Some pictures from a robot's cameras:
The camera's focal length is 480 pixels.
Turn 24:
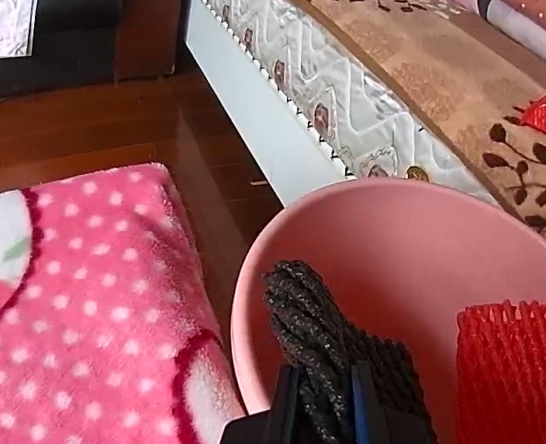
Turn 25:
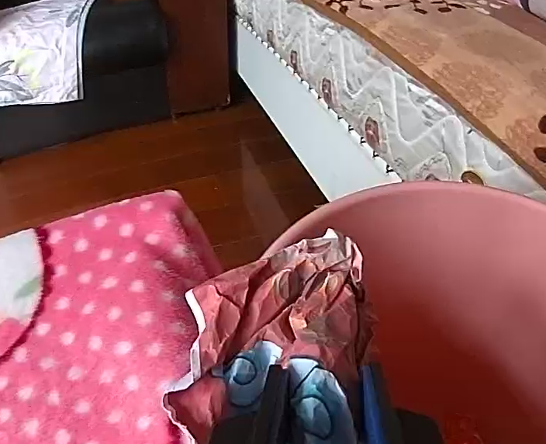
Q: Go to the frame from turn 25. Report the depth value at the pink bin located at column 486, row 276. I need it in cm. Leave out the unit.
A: 26.8
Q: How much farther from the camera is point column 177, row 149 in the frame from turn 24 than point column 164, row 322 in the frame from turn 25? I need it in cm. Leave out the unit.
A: 92.1
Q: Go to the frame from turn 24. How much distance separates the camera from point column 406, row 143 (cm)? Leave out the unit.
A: 55.0
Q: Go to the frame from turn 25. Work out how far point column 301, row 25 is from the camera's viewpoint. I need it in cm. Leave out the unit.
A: 84.2
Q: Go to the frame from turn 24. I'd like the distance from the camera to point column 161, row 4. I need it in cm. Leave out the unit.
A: 117.3
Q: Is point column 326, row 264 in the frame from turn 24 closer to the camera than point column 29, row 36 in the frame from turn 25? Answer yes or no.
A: Yes.
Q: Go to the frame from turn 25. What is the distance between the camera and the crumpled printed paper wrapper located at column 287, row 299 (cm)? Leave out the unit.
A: 13.6
